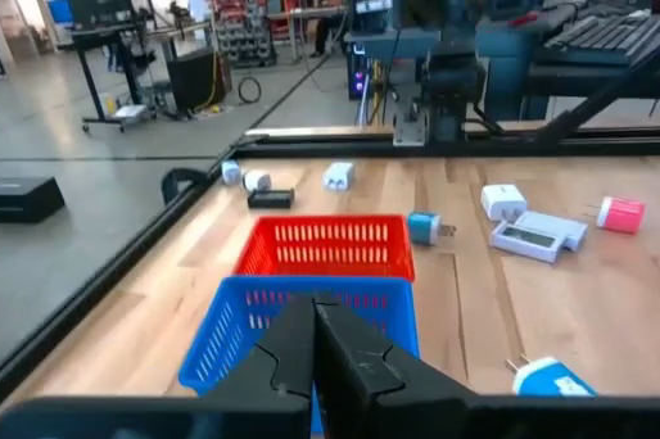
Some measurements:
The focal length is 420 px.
Relative to the end effector, the blue bin at (251, 299) falls on the left.
